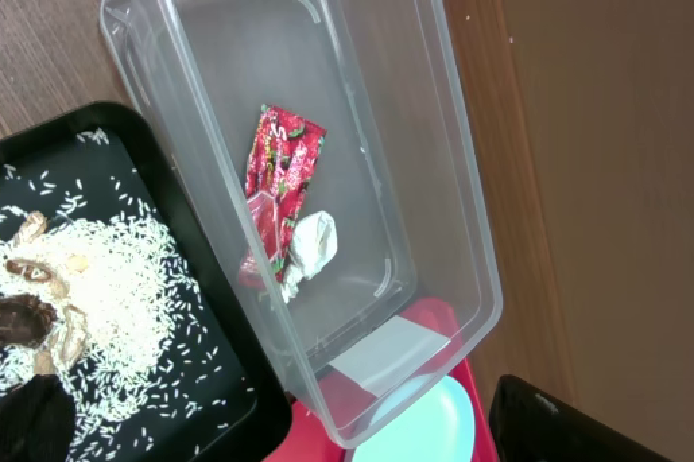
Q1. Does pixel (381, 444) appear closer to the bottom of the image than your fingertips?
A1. Yes.

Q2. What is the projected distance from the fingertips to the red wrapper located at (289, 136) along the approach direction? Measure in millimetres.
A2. 264 mm along the approach axis.

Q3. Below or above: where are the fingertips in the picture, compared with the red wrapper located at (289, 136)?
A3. The fingertips appear below the red wrapper located at (289, 136) in the picture.

